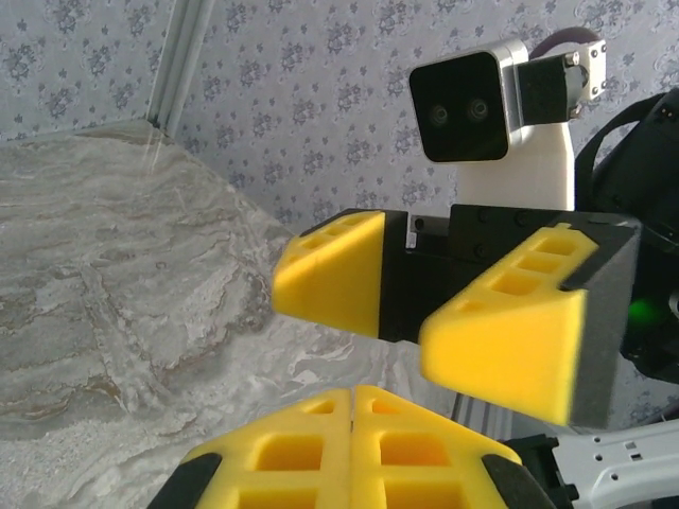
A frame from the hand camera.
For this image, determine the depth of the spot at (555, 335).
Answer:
3.7 in
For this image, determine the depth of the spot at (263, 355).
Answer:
20.2 in
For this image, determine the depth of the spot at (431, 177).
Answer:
26.1 in
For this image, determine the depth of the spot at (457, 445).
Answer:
2.6 in
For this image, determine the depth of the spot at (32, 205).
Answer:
19.7 in
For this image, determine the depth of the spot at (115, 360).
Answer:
16.5 in
